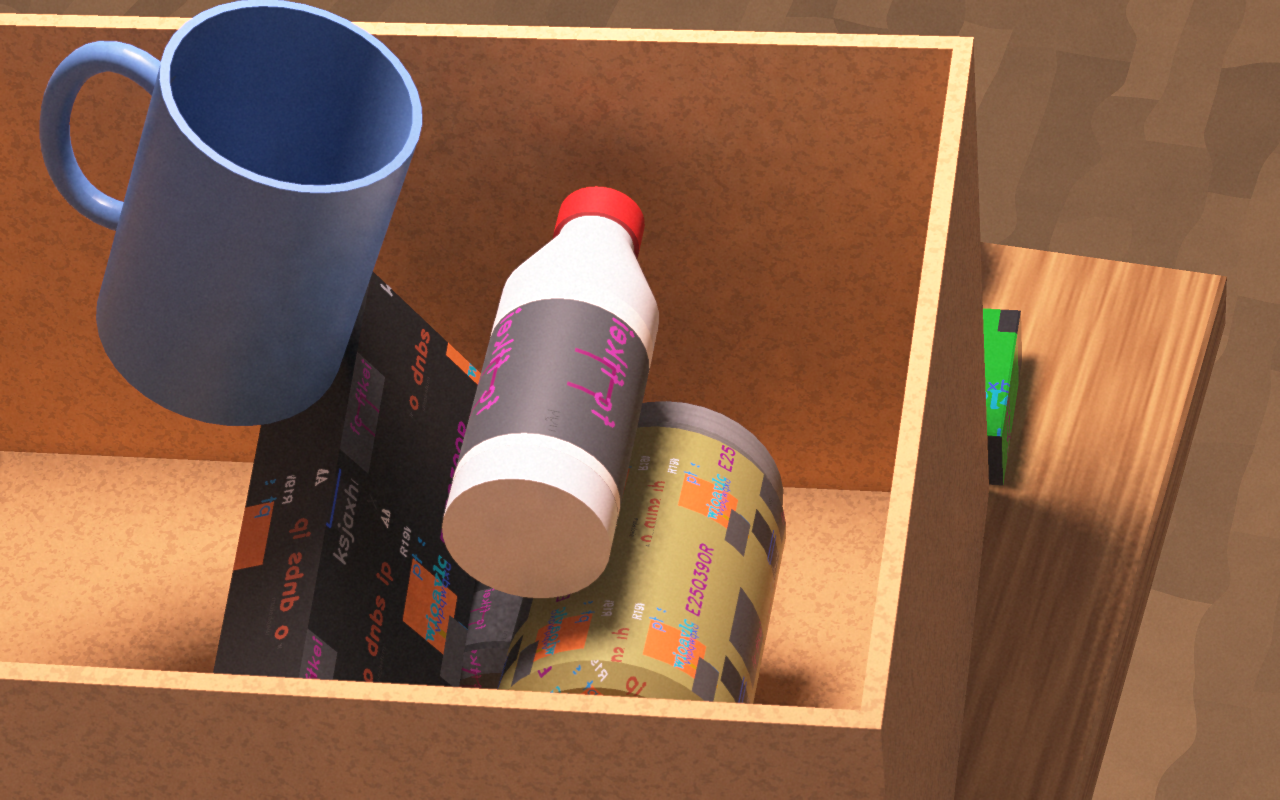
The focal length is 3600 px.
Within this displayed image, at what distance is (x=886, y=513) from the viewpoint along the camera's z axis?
4.425ft

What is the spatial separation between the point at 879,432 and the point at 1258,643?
36.94 inches

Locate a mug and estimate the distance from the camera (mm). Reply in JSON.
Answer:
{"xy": [225, 240], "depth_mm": 1121}

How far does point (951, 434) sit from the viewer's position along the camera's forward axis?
3.878ft

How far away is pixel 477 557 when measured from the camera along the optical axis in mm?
1140

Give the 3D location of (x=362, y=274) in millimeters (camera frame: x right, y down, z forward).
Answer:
(-89, -40, 1158)

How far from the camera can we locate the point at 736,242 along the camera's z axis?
1277mm

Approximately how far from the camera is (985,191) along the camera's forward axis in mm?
2531

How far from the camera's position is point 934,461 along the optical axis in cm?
112.4

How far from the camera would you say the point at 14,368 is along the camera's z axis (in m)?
1.381

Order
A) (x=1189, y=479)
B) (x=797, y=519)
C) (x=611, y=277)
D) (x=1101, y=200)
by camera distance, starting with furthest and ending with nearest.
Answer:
(x=1101, y=200) > (x=1189, y=479) > (x=797, y=519) > (x=611, y=277)

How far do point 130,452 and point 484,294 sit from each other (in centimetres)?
17.9

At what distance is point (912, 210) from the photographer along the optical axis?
125.3 centimetres

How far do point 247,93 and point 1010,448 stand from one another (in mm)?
351

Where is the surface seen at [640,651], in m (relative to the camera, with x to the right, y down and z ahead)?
(0.000, 0.079, 1.132)

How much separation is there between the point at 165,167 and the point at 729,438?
8.85 inches

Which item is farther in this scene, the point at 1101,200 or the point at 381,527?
the point at 1101,200

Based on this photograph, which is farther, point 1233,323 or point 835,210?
point 1233,323
